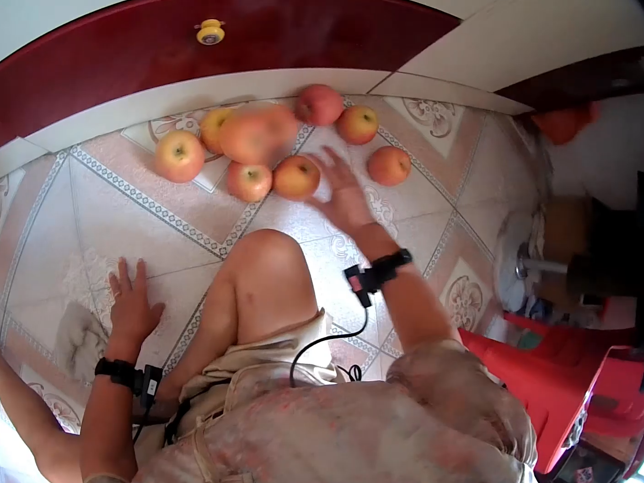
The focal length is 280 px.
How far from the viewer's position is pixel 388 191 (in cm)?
64.5

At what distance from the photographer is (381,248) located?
42.1cm

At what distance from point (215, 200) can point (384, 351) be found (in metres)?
0.526

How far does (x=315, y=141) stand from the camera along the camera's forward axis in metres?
0.562

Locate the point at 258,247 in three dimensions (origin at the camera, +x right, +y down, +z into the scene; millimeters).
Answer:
(-95, 9, 417)

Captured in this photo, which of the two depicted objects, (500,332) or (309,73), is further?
(500,332)

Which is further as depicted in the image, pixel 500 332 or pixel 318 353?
pixel 500 332

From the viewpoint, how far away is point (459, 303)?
2.464 ft

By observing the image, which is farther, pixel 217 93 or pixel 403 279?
pixel 217 93

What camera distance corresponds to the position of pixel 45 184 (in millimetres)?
367

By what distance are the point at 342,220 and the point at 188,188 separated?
296mm

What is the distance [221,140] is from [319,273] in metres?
0.328

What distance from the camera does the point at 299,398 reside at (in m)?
0.230

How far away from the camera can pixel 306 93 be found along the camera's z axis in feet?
1.675

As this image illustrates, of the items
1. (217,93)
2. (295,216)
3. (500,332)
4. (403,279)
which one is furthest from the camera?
(500,332)

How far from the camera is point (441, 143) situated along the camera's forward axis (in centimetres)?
70.8

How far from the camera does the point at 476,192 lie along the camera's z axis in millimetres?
769

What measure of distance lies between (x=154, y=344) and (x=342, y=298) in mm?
425

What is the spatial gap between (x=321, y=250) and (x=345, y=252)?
0.175 ft

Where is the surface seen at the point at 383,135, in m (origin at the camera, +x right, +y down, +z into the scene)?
(0.151, -0.250, 0.629)

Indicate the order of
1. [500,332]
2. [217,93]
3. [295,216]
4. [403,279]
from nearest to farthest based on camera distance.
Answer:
[403,279] < [217,93] < [295,216] < [500,332]

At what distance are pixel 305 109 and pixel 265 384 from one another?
0.488 metres

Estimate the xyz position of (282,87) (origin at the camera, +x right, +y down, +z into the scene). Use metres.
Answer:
(-0.069, -0.301, 0.487)
